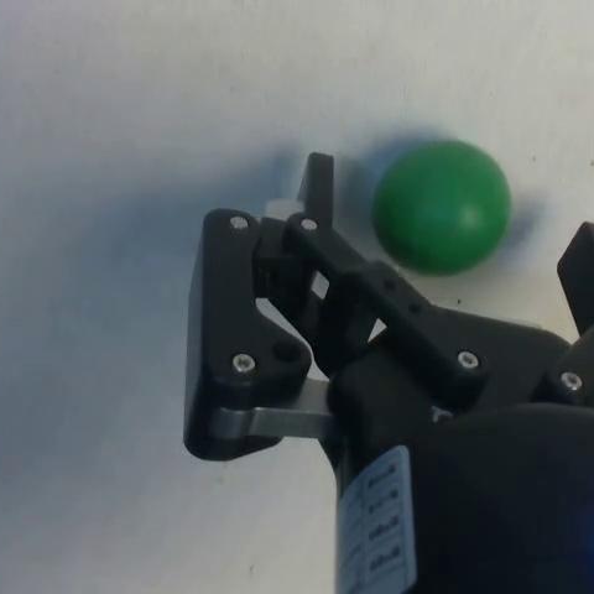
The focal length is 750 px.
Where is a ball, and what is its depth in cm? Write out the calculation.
Location: (442, 198)
Endpoints: (373, 207), (510, 207)
Apparent size = 510 − 373 = 137 px
Actual size ≈ 4.3 cm
Distance from the camera = focal length × actual size / apparent size = 750 × 4.3 / 137 = 23.5 cm
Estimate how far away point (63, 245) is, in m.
0.264
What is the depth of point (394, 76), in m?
0.238
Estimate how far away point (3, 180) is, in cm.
24.7
